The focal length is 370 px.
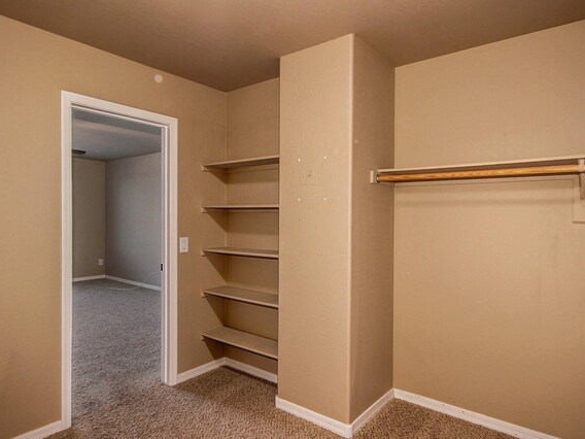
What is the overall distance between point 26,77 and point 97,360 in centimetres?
259

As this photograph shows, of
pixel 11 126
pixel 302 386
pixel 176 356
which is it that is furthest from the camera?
pixel 176 356

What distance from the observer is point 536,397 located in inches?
90.7

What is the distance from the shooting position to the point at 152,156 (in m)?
6.91

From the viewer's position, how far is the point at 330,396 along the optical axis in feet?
8.01

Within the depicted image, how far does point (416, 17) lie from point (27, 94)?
7.70ft

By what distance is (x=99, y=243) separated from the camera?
782 centimetres

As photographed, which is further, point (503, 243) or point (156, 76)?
point (156, 76)

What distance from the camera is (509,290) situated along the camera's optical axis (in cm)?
239

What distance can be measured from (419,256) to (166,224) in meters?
2.01

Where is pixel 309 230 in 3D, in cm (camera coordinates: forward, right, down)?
(253, 12, 7)

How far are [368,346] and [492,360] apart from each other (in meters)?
0.81

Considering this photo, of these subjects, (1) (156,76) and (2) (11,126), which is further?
(1) (156,76)

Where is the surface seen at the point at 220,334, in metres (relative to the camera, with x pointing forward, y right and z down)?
(3.27, -0.63, 1.01)

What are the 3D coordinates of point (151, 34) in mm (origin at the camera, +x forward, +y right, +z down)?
(2335, -887, -1166)

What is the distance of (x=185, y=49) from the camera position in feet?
8.39

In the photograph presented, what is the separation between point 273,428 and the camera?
244 cm

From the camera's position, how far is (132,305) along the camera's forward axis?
5.70 meters

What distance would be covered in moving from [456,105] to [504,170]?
2.18ft

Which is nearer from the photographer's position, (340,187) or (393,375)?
(340,187)

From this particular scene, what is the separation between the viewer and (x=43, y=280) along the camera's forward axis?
2.33m

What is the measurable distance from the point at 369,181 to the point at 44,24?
88.1 inches

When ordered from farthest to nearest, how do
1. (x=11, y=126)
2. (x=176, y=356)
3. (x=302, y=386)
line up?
1. (x=176, y=356)
2. (x=302, y=386)
3. (x=11, y=126)
